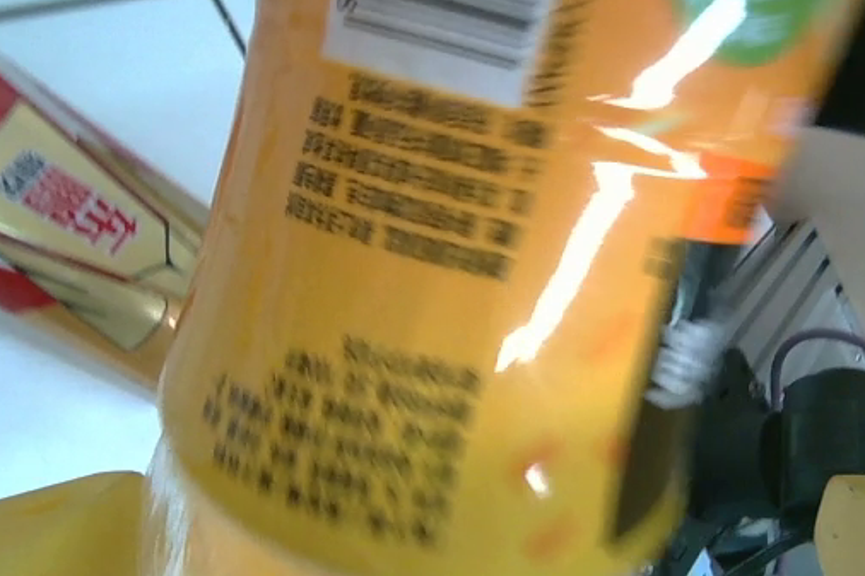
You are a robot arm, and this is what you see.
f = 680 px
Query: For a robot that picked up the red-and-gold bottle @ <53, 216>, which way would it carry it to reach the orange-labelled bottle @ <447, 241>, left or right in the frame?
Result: Right.
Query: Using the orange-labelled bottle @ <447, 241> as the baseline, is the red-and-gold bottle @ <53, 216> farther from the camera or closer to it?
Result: Farther.
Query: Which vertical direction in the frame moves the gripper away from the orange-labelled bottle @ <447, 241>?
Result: Down.
